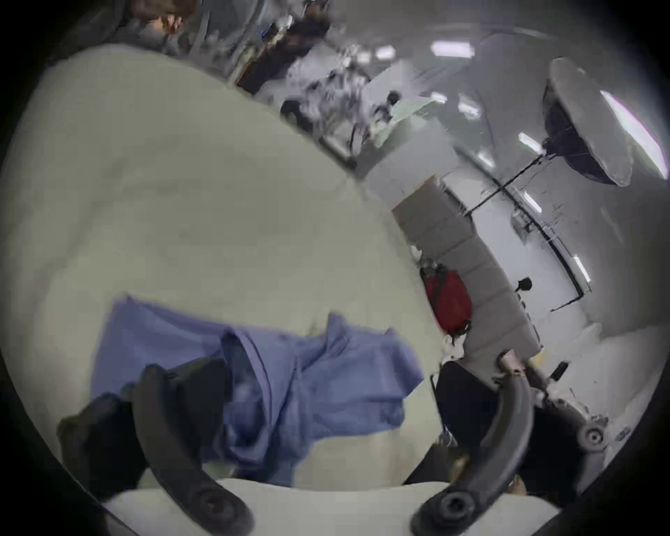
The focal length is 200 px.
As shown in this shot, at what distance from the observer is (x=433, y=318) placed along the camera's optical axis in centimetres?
67.4

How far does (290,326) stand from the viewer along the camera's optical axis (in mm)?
212

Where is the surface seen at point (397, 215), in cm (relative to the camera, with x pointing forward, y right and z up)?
(118.7, 39.4, 33.4)

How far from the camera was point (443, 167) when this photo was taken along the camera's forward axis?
2.805 metres

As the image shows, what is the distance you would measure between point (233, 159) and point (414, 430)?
57.7cm

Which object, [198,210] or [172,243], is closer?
[172,243]

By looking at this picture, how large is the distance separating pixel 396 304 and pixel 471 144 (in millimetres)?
8578

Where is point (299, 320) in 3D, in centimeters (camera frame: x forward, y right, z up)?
(22.6, -4.3, -6.1)

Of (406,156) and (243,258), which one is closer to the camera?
(243,258)

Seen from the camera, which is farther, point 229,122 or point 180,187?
point 229,122

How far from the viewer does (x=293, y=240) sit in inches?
11.74

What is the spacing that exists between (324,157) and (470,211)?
125.0 centimetres

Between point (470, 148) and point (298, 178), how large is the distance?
28.145ft

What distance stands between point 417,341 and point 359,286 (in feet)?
0.759

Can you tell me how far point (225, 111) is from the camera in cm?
35.4

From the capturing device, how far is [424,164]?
9.164 ft

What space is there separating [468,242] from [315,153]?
2.666 ft

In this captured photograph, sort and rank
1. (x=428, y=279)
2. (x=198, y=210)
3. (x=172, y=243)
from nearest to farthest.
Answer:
1. (x=172, y=243)
2. (x=198, y=210)
3. (x=428, y=279)

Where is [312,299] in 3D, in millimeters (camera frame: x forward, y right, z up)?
(262, -31, -42)

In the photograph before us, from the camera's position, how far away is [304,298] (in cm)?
25.1

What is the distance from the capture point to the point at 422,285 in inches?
31.34

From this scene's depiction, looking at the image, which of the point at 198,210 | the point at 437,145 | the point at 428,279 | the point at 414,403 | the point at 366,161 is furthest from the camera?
the point at 366,161

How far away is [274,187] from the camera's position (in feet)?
1.098
